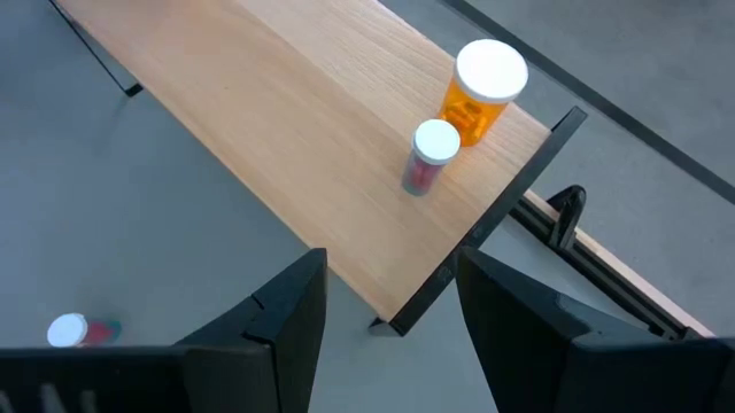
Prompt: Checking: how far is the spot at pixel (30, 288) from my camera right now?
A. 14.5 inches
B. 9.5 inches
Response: A

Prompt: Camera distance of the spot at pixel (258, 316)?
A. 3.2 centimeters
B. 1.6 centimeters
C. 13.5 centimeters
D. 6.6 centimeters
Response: D

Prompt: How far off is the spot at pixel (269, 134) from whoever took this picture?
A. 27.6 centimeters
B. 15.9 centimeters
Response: A

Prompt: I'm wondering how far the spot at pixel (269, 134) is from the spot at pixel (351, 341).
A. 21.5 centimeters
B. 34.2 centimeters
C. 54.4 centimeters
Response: A

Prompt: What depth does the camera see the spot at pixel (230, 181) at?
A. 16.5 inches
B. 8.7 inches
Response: A

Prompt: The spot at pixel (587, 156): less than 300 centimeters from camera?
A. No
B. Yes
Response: B

